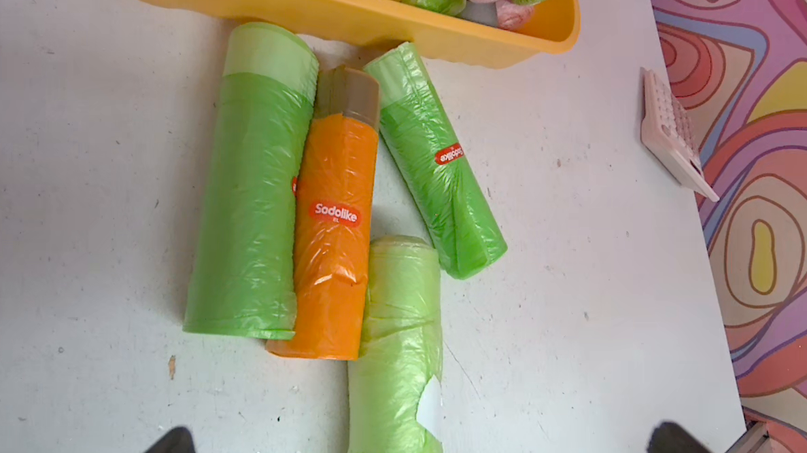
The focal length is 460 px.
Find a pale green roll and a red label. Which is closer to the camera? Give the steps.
Pale green roll: pixel (396, 415), depth: about 22.6 cm
Red label: pixel (454, 153), depth: about 29.4 cm
Compare the depths: 22.6 < 29.4
Closer to the camera: pale green roll
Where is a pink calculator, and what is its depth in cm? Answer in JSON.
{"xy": [673, 134], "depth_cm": 55.8}
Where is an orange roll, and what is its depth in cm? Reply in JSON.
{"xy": [333, 219], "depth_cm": 23.2}
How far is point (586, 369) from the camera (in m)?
0.402
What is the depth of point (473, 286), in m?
0.339
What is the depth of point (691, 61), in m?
0.696
